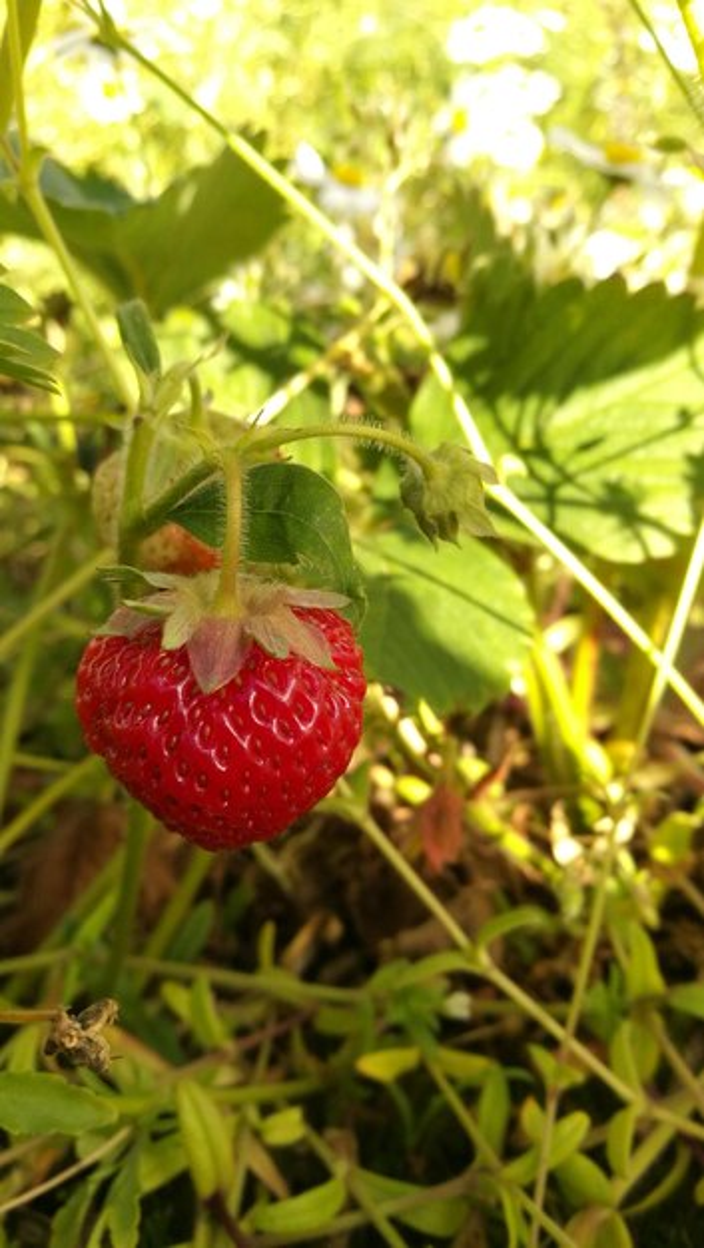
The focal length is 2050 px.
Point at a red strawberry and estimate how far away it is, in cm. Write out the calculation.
Position in the image: (224, 728)
Opposite edges: (84, 730), (359, 728)
Apparent span = √((359 − 84)² + (730 − 728)²) = 275 px
Real span ≈ 3.0 cm
Distance = focal length × real span ÷ apparent span = 2050 × 3.0 ÷ 275 = 22.4 cm
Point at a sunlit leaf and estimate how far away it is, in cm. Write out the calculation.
Position in the image: (441, 619)
Opposite edges: (367, 539), (507, 688)
Apparent span = √((507 − 367)² + (688 − 539)²) = 204 px
Real span ≈ 3.2 cm
Distance = focal length × real span ÷ apparent span = 2050 × 3.2 ÷ 204 = 32.2 cm
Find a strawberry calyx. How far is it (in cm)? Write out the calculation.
Position in the image: (232, 626)
Opposite edges: (110, 617), (322, 630)
Apparent span = √((322 − 110)² + (630 − 617)²) = 212 px
Real span ≈ 2.3 cm
Distance = focal length × real span ÷ apparent span = 2050 × 2.3 ÷ 212 = 22.2 cm
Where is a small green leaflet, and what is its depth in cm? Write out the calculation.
Position in the image: (286, 527)
Opposite edges: (202, 487), (355, 565)
Apparent span = √((355 − 202)² + (565 − 487)²) = 172 px
Real span ≈ 1.9 cm
Distance = focal length × real span ÷ apparent span = 2050 × 1.9 ÷ 172 = 22.6 cm
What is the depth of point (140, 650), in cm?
23.0
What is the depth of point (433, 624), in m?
0.318
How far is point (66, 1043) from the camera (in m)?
0.217
